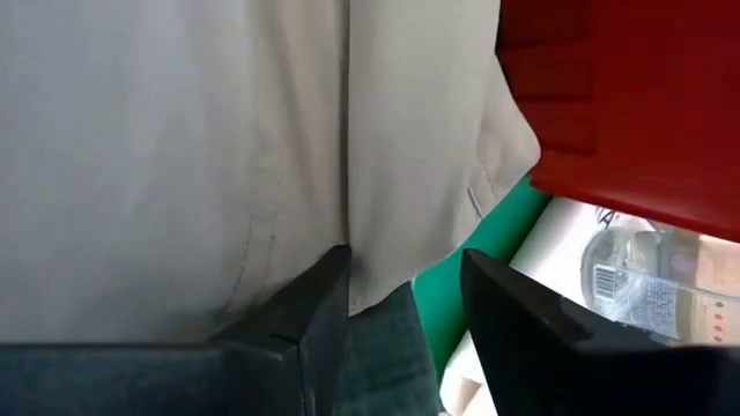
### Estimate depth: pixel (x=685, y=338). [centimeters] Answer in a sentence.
From where the picture was taken, pixel (x=685, y=338) is about 29.7 cm away.

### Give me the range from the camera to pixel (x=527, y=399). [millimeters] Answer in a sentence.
From the lens, pixel (x=527, y=399) is about 73 mm away.

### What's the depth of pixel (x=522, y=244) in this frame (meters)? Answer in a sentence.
From the lens, pixel (x=522, y=244) is about 0.311 m away.

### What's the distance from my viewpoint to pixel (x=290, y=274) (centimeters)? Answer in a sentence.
Along the camera's viewing axis, pixel (x=290, y=274) is 11.4 cm out.

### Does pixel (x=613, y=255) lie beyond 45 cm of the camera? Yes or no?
No.

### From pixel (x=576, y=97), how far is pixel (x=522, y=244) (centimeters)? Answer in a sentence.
A string stretched from pixel (x=576, y=97) to pixel (x=522, y=244) would measure 13.2 cm.

